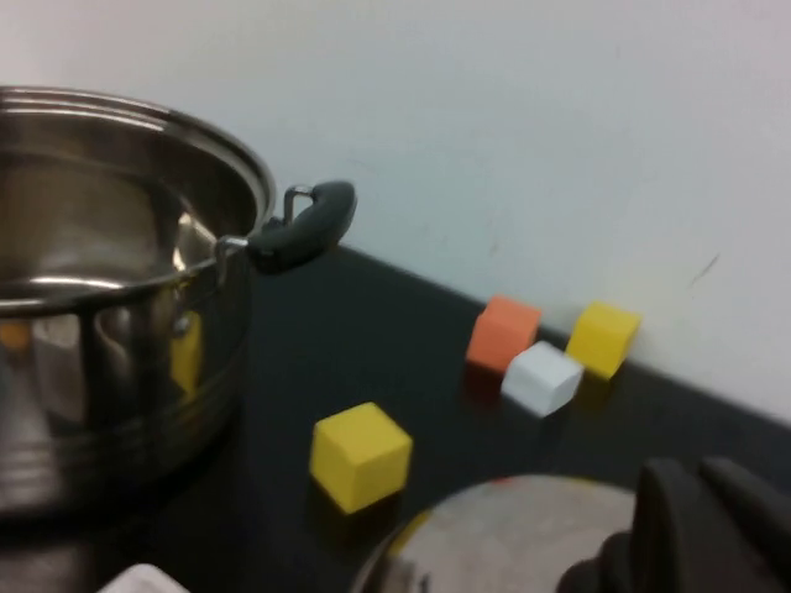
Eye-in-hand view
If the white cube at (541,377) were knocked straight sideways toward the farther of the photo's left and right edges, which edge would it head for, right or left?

left

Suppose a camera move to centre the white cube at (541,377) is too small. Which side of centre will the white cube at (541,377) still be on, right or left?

right

